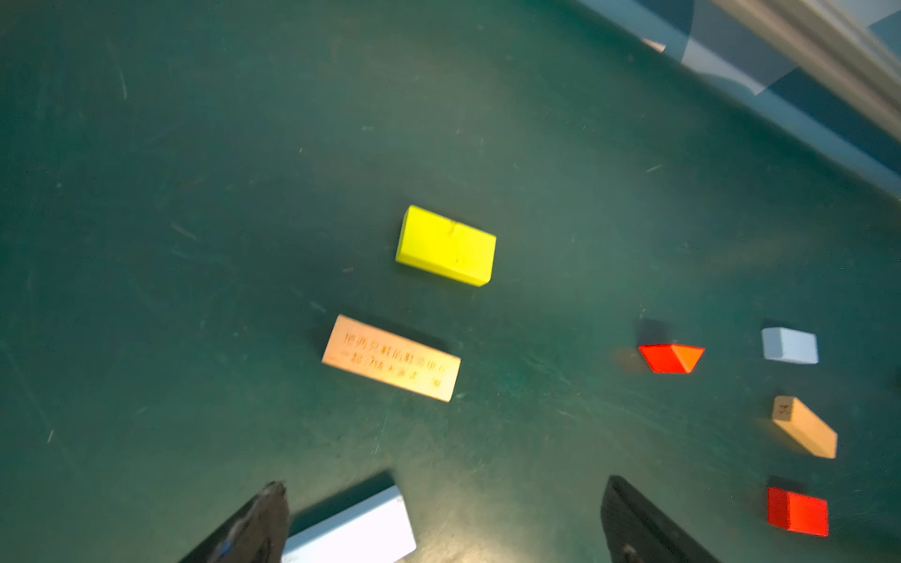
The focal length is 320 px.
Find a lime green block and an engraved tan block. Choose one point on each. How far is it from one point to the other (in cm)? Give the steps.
Lime green block: pixel (442, 247), depth ≈ 18.7 cm
Engraved tan block: pixel (364, 350), depth ≈ 16.9 cm
Difference in the image plane ≈ 6.8 cm
Depth difference = 18.7 - 16.9 = 1.8 cm
Straight-line distance = sqrt(difference in the image plane^2 + depth difference^2) = sqrt(6.8^2 + 1.8^2) = 7.0 cm
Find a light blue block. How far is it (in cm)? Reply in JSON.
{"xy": [790, 345], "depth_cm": 30.3}
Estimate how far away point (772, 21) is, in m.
0.285
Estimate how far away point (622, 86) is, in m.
0.290
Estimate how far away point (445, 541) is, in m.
0.181
